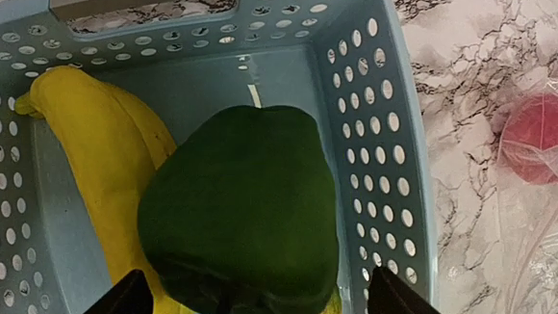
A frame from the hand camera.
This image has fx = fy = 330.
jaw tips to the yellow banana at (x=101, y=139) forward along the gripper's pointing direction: 1.7 in.
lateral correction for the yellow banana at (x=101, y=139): Left.
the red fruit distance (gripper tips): 9.5 in.
